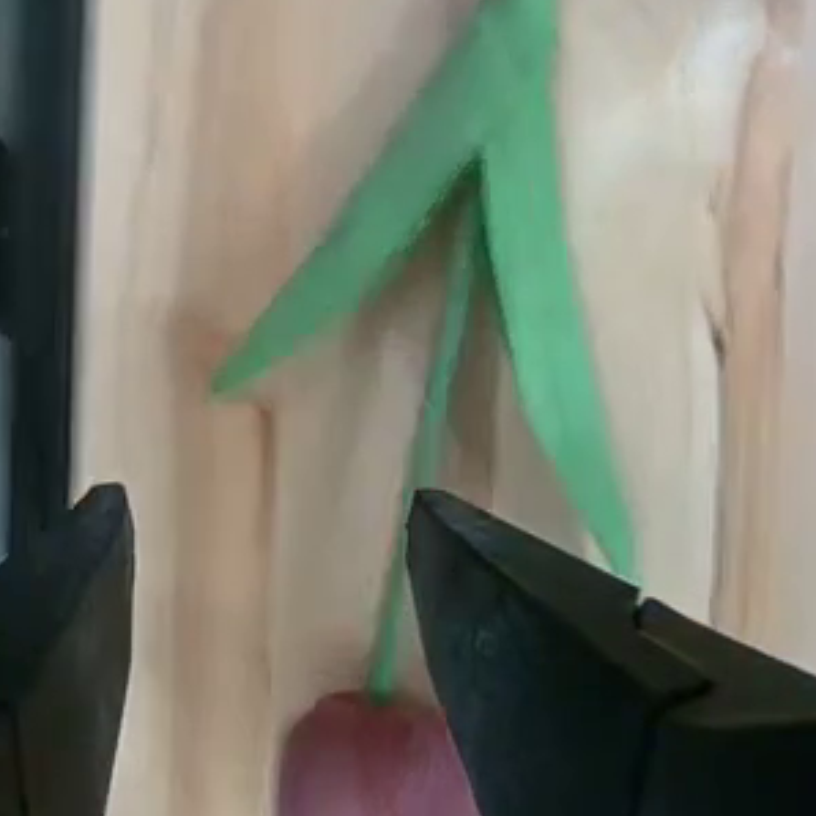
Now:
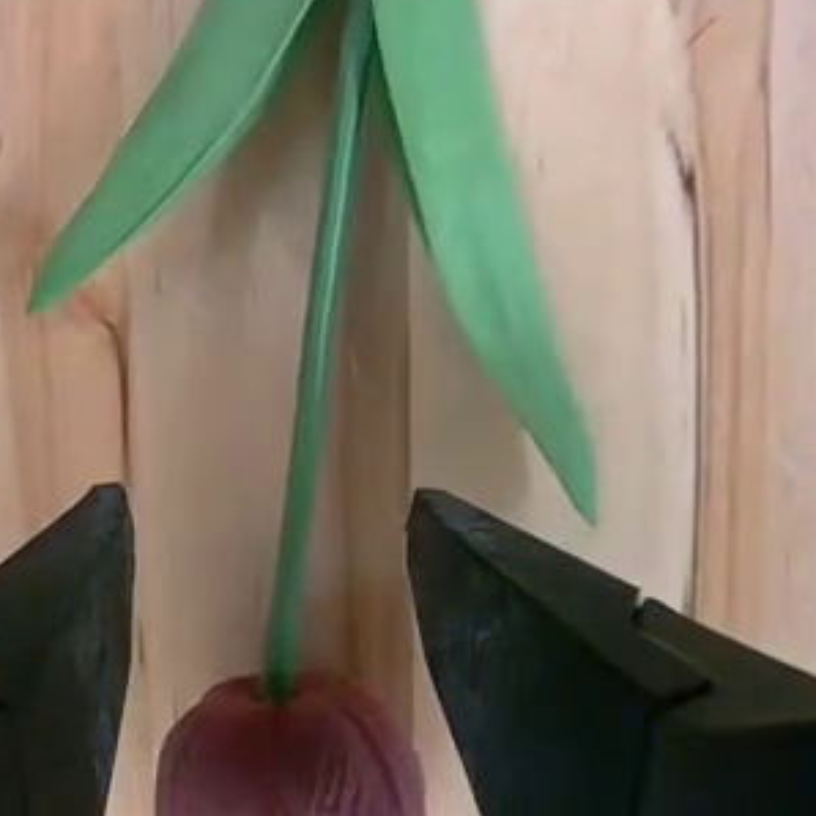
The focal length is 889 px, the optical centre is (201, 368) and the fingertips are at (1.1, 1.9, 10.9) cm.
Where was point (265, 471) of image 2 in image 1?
[377, 535]
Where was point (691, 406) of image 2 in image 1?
[712, 505]
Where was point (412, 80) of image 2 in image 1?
[509, 255]
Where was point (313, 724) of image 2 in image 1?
[405, 726]
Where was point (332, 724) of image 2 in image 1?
[420, 726]
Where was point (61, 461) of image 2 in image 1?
[213, 518]
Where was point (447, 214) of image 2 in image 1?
[530, 349]
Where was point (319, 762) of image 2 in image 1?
[406, 758]
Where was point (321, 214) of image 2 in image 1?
[436, 341]
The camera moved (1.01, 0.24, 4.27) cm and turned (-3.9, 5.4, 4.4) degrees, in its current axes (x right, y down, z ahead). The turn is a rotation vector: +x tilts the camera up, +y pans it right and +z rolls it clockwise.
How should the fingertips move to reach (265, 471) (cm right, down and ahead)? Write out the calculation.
Match in image 1: (377, 535)
Lens distortion: small
Without the rotation = (377, 535) rotated by (3.9, -5.4, -4.4) degrees = (300, 461)
Parallax in x = 300 - 265 = 35 px
Pixels from centre = 300 - 201 = 99 px
Depth = (focal length × move right - pixels from centre × move ahead) / parallax = (889 × 1.01 - 99 × 4.27) / 35 = (897.89 - 422.73) / 35 = 475.16 / 35 = 13.6 cm
Right of the camera = (x - centre x) × depth / focal length = (265 - 201) × 13.6 / 889 = 1.0 cm
Down from the camera = (y - centre y) × depth / focal length = (471 - 368) × 13.6 / 889 = 1.6 cm
From the fingertips = (right, down, depth) - fingertips = (1.0, 1.6, 13.6) - (1.1, 1.9, 10.9) = (-0.1, -0.3, 2.7) cm
Between the fingers? no
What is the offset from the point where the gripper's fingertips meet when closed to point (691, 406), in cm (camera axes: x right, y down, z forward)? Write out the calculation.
Match in image 1: (712, 505)
Lens distortion: small
Without the rotation = (712, 505) rotated by (3.9, -5.4, -4.4) degrees = (609, 404)
Parallax in x = 609 - 691 = -82 px
Pixels from centre = 609 - 201 = 408 px
Depth = (focal length × move right - pixels from centre × move ahead) / parallax = (889 × 1.01 - 408 × 4.27) / (-82) = (897.89 - 1742.16) / (-82) = -844.27 / (-82) = 10.3 cm
Right of the camera = (x - centre x) × depth / focal length = (691 - 201) × 10.3 / 889 = 5.7 cm
Down from the camera = (y - centre y) × depth / focal length = (406 - 368) × 10.3 / 889 = 0.4 cm
From the fingertips = (right, down, depth) - fingertips = (5.7, 0.4, 10.3) - (1.1, 1.9, 10.9) = (4.6, -1.5, -0.6) cm
Between the fingers? maybe
